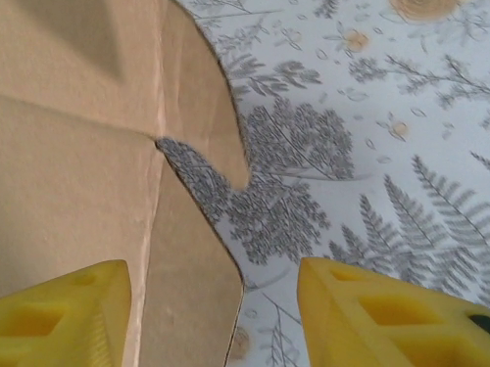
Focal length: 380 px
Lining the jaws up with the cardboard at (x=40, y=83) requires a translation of 2.4 in left and 1.2 in up.
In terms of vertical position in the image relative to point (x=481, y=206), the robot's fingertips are further down.
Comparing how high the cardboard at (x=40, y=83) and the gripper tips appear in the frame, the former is higher.
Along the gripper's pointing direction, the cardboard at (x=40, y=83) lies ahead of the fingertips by 2.4 in.
